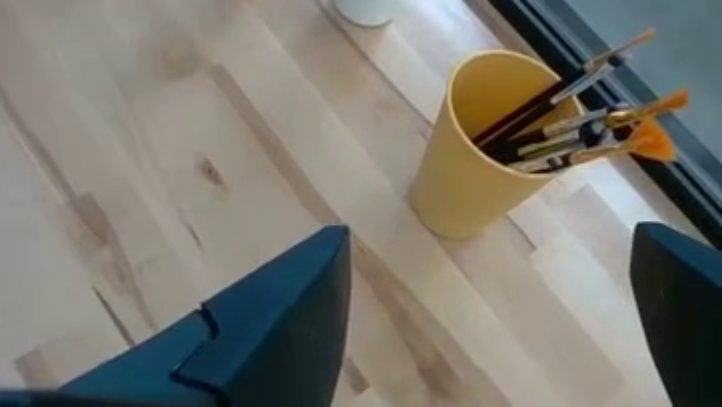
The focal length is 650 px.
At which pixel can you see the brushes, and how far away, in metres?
(579, 114), 0.327 metres

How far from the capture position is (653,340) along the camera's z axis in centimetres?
9.6

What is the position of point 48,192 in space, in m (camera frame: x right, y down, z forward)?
(-0.166, -0.007, 0.372)

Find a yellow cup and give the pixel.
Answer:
(489, 152)

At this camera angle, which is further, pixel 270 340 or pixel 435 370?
pixel 435 370

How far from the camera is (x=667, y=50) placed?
1871mm

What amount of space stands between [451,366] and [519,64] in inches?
6.91

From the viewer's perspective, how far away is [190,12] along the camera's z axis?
0.45 meters

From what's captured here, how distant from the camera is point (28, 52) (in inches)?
16.00

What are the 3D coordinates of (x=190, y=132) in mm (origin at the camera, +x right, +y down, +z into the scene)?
(-102, -44, 407)

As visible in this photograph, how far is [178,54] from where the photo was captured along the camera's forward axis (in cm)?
43.0

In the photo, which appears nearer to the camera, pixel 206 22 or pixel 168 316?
pixel 168 316

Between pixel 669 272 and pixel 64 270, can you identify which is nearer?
pixel 669 272

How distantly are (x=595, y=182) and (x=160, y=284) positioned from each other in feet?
0.98

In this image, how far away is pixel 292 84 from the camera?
1.441 feet

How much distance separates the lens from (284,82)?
0.44 meters

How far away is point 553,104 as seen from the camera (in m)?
0.35

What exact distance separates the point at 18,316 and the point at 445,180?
222mm

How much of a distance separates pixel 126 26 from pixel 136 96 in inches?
2.19
